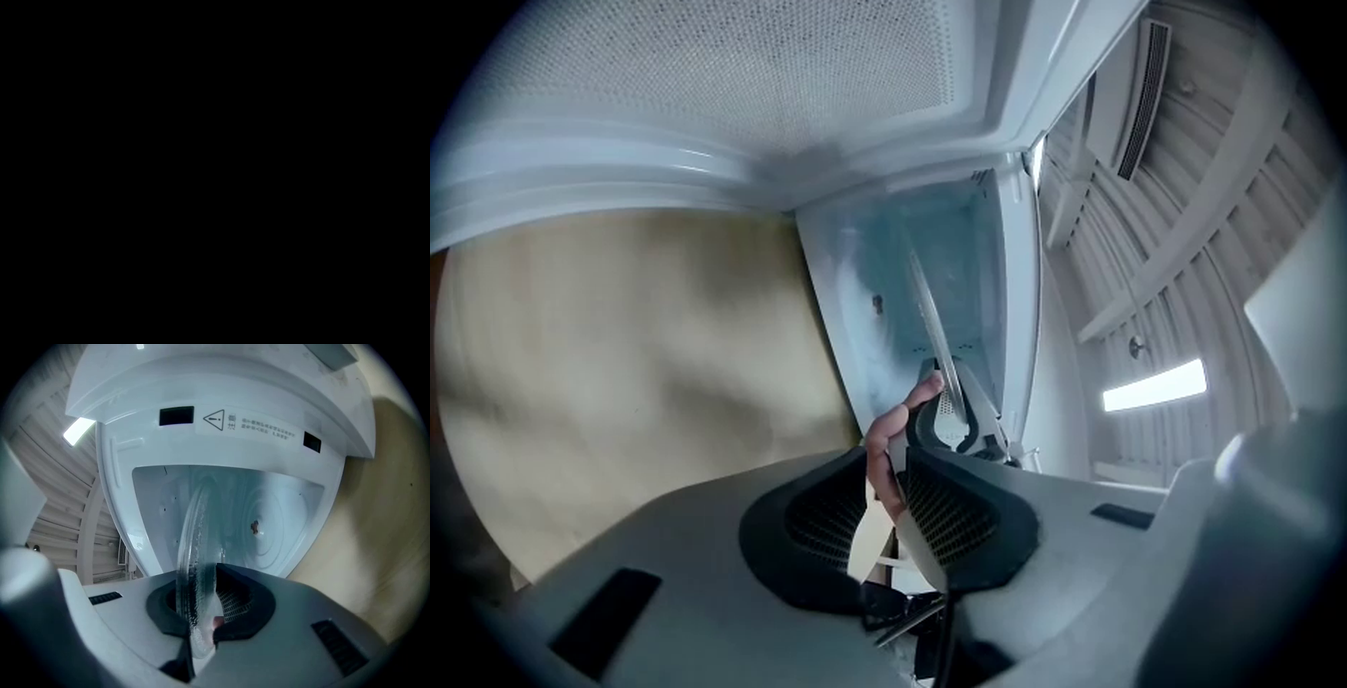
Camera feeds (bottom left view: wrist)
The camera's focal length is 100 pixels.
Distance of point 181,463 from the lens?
Somewhere near 6.1 centimeters.
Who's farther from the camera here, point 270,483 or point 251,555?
Point 251,555 lies farther out.
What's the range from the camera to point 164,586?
I'd say 5.7 centimeters.
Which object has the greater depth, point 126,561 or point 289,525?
The more distant is point 126,561.
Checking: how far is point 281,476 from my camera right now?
Maybe 14.2 centimeters.
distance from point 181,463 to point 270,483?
They're about 18.1 centimeters apart.
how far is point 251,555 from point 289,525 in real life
Just about 16.6 centimeters.
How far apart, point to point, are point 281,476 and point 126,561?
Roughly 271.7 centimeters in a straight line.
